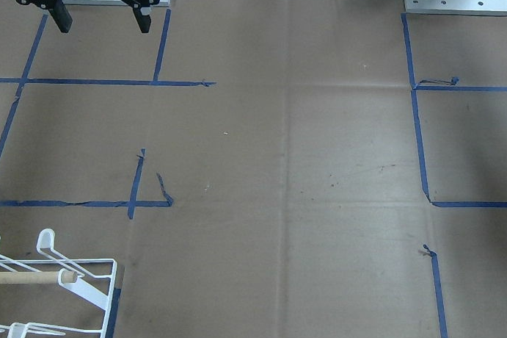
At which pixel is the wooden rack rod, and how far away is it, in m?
(57, 276), 0.605 m
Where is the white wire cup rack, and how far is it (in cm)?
(64, 319), 74.8 cm
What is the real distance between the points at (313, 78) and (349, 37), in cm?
12.7
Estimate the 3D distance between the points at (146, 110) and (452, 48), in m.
0.61
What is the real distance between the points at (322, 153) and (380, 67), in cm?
22.1
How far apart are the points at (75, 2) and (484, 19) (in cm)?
84.8
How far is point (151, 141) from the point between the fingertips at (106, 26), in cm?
34.6
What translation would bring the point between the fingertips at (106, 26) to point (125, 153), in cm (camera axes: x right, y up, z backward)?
-9.4, -16.2, -29.2
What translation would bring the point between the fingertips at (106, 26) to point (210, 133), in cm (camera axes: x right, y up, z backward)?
4.8, -12.7, -32.0
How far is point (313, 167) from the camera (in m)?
0.89
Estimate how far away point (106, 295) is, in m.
0.76
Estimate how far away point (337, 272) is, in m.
0.80
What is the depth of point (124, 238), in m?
0.81
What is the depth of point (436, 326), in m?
0.77
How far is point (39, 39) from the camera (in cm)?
99.6
